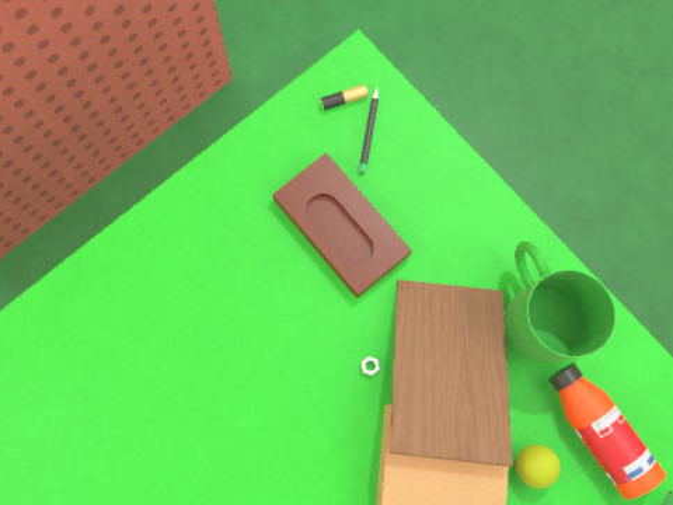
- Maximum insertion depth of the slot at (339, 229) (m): 0.008
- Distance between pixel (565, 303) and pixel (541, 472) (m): 0.172
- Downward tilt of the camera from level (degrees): 77
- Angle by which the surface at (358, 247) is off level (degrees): 0
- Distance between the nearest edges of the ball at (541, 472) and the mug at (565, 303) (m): 0.079
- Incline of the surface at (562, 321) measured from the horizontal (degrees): 0
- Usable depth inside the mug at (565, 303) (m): 0.086
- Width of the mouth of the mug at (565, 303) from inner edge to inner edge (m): 0.077
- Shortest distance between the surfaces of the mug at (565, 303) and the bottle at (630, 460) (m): 0.006
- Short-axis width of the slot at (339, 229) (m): 0.036
